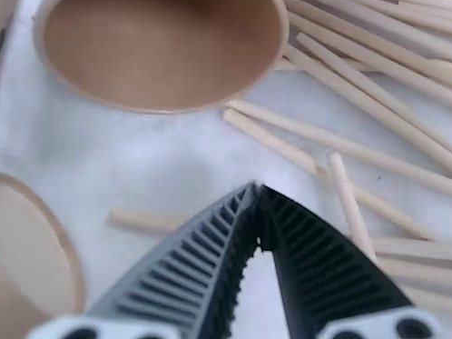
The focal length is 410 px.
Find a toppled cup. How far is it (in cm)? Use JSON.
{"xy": [165, 30], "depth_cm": 15.3}
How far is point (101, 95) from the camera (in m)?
0.126
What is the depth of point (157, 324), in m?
0.081
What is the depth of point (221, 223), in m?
0.111
